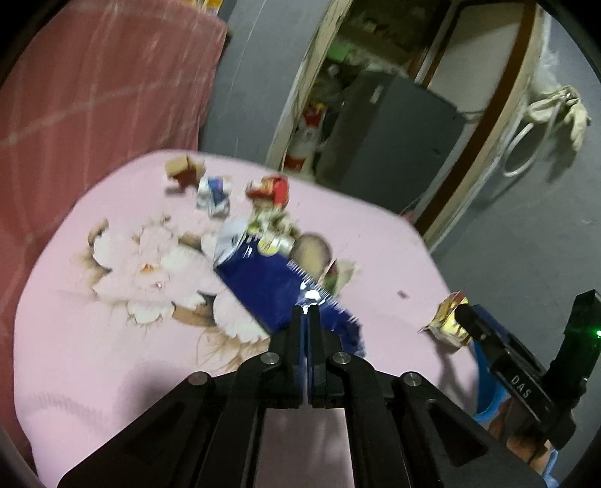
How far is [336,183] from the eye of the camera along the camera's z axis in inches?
45.08

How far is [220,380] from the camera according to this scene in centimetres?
6.9

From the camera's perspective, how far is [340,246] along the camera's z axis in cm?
24.9

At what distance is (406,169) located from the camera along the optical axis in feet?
3.379

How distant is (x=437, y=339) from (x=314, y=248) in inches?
5.95

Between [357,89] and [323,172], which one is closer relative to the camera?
[357,89]

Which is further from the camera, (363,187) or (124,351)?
(363,187)

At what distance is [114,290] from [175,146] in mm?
381

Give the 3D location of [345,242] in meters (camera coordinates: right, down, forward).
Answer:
(0.050, -0.011, 0.257)

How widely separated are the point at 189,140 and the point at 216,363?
50.1 centimetres

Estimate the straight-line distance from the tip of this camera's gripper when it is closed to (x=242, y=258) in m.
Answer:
0.058

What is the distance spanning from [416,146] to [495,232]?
0.561 meters

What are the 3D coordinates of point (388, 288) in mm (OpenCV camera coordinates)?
(88, 37, 220)

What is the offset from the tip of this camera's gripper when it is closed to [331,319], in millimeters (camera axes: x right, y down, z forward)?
(18, 6, 5)

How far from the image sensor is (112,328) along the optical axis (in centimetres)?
9.9

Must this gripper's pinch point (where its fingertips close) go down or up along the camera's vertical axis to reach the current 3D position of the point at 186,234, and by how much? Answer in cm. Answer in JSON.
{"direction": "up", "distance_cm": 5.0}

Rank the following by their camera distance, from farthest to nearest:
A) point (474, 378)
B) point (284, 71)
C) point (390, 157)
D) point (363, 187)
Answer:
point (363, 187)
point (390, 157)
point (284, 71)
point (474, 378)

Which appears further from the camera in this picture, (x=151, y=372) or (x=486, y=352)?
(x=486, y=352)

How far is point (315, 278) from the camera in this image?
180 millimetres

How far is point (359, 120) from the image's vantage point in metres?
0.984

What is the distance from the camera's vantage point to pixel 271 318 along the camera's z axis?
0.139 meters

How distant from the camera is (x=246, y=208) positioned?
24.1 cm

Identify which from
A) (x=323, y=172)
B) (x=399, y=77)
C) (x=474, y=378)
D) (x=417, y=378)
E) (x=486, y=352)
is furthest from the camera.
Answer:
(x=323, y=172)

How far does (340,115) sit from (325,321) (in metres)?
1.420

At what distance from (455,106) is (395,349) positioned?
1.220 meters

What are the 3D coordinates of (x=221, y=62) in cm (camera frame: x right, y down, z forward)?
(-21.1, -49.6, 41.8)

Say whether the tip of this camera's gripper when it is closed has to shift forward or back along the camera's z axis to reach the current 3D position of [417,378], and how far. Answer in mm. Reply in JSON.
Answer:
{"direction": "back", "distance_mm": 67}
